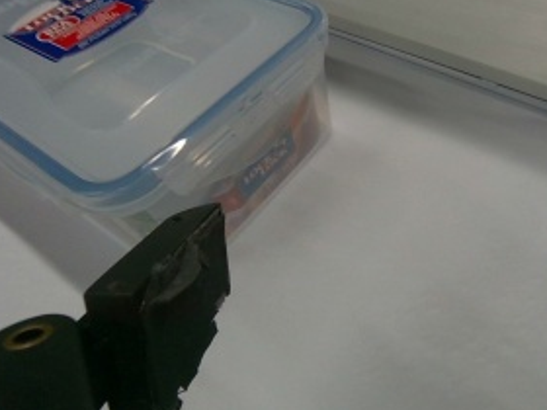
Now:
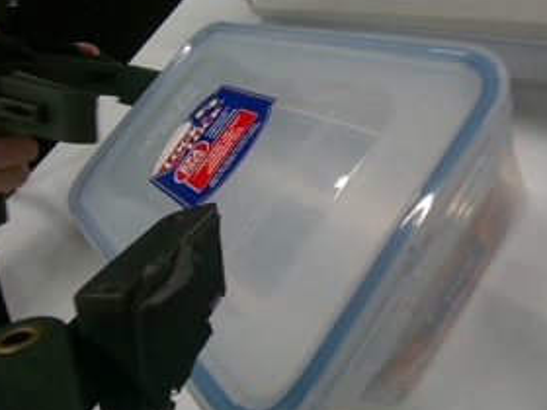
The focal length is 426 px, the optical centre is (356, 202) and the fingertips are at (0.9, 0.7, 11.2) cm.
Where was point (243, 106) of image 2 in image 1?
out of view
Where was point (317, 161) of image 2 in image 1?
[183, 42]
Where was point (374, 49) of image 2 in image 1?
out of view
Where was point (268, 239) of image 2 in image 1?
[131, 85]
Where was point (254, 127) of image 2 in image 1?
[130, 15]
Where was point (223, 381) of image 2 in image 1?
[68, 167]
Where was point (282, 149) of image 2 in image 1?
[152, 32]
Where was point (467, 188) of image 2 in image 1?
[288, 76]
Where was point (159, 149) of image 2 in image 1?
[17, 15]
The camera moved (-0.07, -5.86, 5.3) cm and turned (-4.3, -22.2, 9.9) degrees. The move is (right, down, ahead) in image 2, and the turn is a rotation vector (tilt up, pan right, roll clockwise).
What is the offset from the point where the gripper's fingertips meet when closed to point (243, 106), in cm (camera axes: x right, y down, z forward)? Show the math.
In image 1: out of view, so can't triangulate
Depth ≈ 16.6 cm
Right of the camera = (x - centre x) · depth / focal length = (243 - 356) · 16.6 / 426 = -4.4 cm
Down from the camera = (y - centre y) · depth / focal length = (106 - 202) · 16.6 / 426 = -3.7 cm
From the fingertips = (right, down, depth) - fingertips = (-4.4, -3.7, 16.6) - (0.9, 0.7, 11.2) = (-5.3, -4.4, 5.4) cm
Between the fingers? no
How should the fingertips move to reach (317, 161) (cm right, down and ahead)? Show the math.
In image 1: (183, 42)
Lens distortion: small
With the camera's turn undone = (183, 42) rotated by (4.3, 22.2, -9.9) degrees = (328, 37)
Parallax in y = 37 - 161 = -124 px
Pixels from centre = 37 - 202 = -165 px
Depth = (focal length · move down - pixels from centre · move ahead) / parallax = (426 · (-5.86) - (-165) · 5.3) / (-124) = (-2496.36 - (-874.5)) / (-124) = -1621.86 / (-124) = 13.1 cm
Right of the camera = (x - centre x) · depth / focal length = (317 - 356) · 13.1 / 426 = -1.2 cm
Down from the camera = (y - centre y) · depth / focal length = (161 - 202) · 13.1 / 426 = -1.3 cm
From the fingertips = (right, down, depth) - fingertips = (-1.2, -1.3, 13.1) - (0.9, 0.7, 11.2) = (-2.1, -2.0, 1.9) cm
Between the fingers? no
